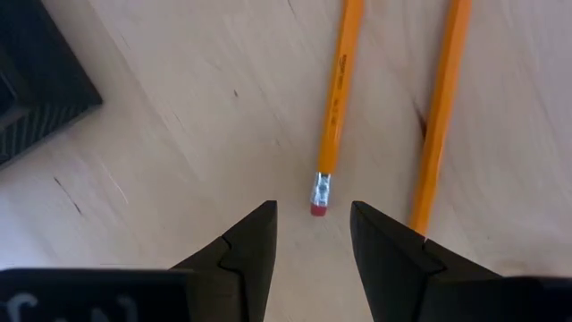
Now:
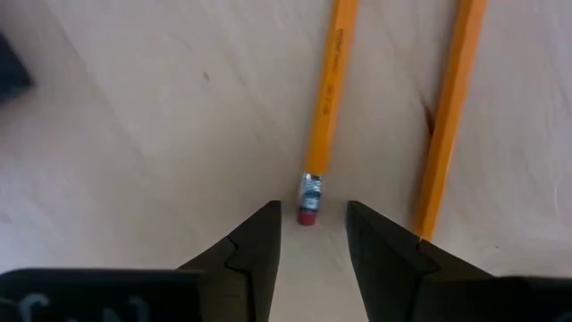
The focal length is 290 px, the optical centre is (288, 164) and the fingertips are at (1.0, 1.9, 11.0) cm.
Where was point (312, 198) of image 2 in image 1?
[323, 193]
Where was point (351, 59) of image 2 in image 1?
[354, 78]
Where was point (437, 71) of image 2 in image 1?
[428, 83]
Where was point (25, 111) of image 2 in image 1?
[97, 123]
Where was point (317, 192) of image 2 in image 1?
[327, 188]
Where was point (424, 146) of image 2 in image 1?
[418, 147]
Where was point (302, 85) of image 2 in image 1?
[313, 100]
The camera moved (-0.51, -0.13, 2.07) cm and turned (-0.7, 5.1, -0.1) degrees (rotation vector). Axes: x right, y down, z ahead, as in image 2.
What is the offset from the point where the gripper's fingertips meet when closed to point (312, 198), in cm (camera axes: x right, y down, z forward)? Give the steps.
Same point in image 1: (323, 193)
Lens distortion: small
Corrected for the turn = (323, 193) rotated by (0.7, -5.1, 0.1) degrees = (297, 189)
Shift in x = 297 - 312 = -15 px
Pixels from centre = 297 - 288 = 9 px
Depth = (focal length × move right - pixels from centre × move ahead) / shift = (290 × (-0.51) - 9 × 2.07) / (-15) = (-147.9 - 18.63) / (-15) = -166.53 / (-15) = 11.1 cm
Right of the camera = (x - centre x) × depth / focal length = (312 - 288) × 11.1 / 290 = 0.9 cm
Down from the camera = (y - centre y) × depth / focal length = (198 - 164) × 11.1 / 290 = 1.3 cm
From the fingertips = (right, down, depth) - fingertips = (0.9, 1.3, 11.1) - (1.0, 1.9, 11.0) = (-0.1, -0.6, 0.1) cm
Between the fingers? yes
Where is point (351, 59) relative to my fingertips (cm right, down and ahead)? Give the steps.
Same point in image 1: (354, 78)
Lens distortion: small
Corrected for the turn = (354, 78) rotated by (0.7, -5.1, 0.1) degrees = (328, 76)
Shift in x = 328 - 351 = -23 px
Pixels from centre = 328 - 288 = 40 px
Depth = (focal length × move right - pixels from centre × move ahead) / shift = (290 × (-0.51) - 40 × 2.07) / (-23) = (-147.9 - 82.8) / (-23) = -230.7 / (-23) = 10.0 cm
Right of the camera = (x - centre x) × depth / focal length = (351 - 288) × 10.0 / 290 = 2.2 cm
Down from the camera = (y - centre y) × depth / focal length = (59 - 164) × 10.0 / 290 = -3.6 cm
From the fingertips = (right, down, depth) - fingertips = (2.2, -3.6, 10.0) - (1.0, 1.9, 11.0) = (1.2, -5.5, -1.0) cm
Between the fingers? no
